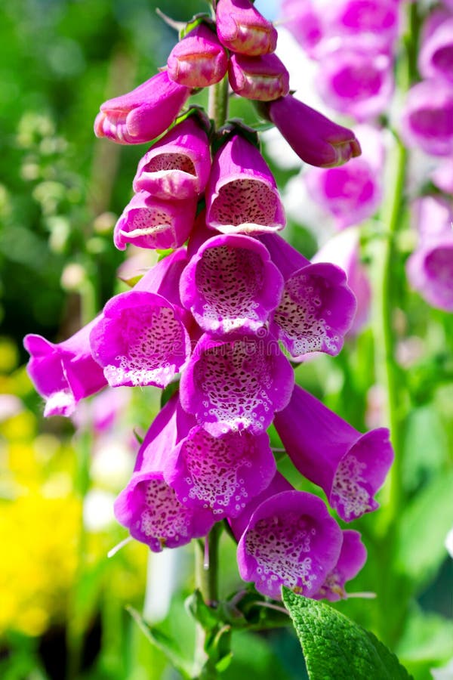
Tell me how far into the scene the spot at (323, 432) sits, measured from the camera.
0.354 m
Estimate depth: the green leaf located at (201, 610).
0.356 m
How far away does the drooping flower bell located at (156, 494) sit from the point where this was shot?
0.347 m
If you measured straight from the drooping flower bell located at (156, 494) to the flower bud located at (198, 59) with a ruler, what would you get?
0.128 m
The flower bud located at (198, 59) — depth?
0.323 m
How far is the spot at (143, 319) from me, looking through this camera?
0.341 m
